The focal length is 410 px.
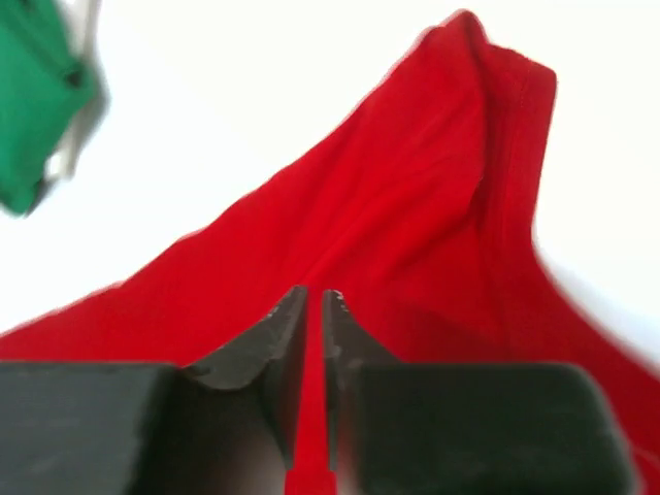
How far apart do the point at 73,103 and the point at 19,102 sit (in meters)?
0.05

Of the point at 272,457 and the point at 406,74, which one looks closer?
the point at 272,457

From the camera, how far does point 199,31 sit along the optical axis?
324 millimetres

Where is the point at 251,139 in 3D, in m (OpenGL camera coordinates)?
(-0.059, 0.085, -0.300)

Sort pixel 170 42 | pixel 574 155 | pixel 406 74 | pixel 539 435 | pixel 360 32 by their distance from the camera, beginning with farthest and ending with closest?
pixel 170 42
pixel 360 32
pixel 406 74
pixel 574 155
pixel 539 435

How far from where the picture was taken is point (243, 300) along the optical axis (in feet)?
0.96

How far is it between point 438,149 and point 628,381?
0.14 meters

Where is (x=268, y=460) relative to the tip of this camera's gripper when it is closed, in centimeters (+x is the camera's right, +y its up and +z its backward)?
(-0.4, -1.9, 8.0)

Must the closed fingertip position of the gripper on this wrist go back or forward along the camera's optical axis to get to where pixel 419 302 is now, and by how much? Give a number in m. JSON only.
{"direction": "forward", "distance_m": 0.068}

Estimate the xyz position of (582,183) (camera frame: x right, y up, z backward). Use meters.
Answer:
(0.122, 0.034, -0.194)

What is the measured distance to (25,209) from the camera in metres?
0.47

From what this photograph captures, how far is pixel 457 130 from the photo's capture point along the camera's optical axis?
205 mm

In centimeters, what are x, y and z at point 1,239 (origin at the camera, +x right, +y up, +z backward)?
(-43.3, 1.8, -52.6)

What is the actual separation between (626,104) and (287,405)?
20.3 centimetres

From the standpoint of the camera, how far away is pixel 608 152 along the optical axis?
0.618 ft

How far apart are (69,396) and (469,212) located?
0.646 ft

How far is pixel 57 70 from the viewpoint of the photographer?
1.128ft

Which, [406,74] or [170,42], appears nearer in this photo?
[406,74]

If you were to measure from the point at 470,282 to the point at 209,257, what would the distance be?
194 millimetres

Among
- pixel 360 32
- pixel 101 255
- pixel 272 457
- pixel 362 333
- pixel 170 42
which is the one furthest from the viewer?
pixel 101 255

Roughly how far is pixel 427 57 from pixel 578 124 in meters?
0.08

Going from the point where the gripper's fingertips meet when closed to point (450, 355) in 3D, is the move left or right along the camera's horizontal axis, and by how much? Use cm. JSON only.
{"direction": "right", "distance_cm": 6.8}

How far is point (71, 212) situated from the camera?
43.4 cm

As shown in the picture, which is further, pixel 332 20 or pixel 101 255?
pixel 101 255

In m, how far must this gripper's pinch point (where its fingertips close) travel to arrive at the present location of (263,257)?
0.14

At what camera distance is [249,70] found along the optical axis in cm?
29.9

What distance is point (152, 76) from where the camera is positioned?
0.36 meters
